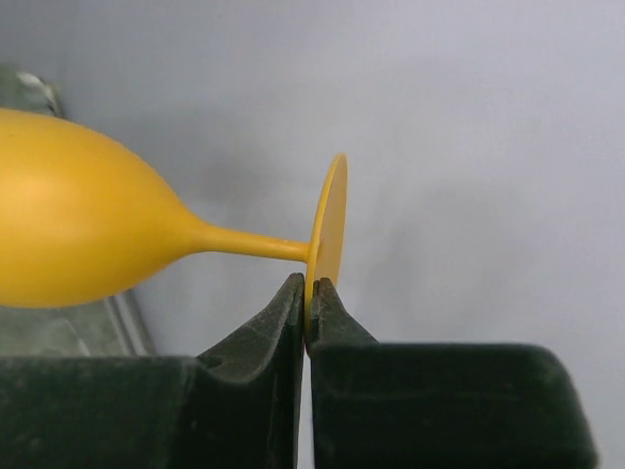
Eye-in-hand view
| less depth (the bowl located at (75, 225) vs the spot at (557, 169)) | the bowl located at (75, 225) |
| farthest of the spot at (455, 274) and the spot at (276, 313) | the spot at (455, 274) |
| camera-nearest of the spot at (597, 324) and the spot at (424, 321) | the spot at (597, 324) |
